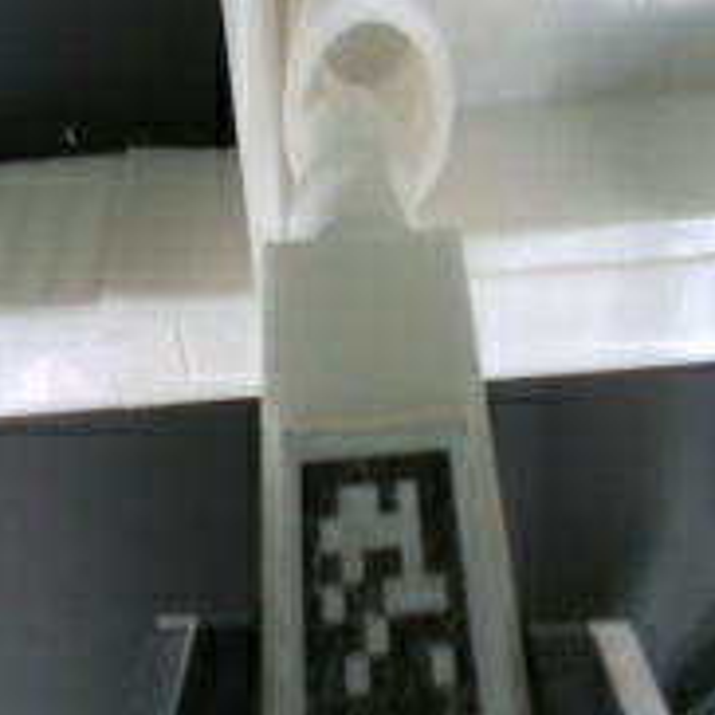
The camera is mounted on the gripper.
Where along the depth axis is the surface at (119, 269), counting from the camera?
5.6 inches.
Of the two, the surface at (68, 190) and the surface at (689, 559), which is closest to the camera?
The surface at (68, 190).
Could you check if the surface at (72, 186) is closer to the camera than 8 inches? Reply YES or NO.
YES.
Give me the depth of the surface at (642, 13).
5.6 inches.
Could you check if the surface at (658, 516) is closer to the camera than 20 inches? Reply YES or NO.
YES.
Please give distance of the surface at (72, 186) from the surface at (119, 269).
0.9 inches.
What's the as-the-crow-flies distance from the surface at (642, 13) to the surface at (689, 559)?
6.3 inches.
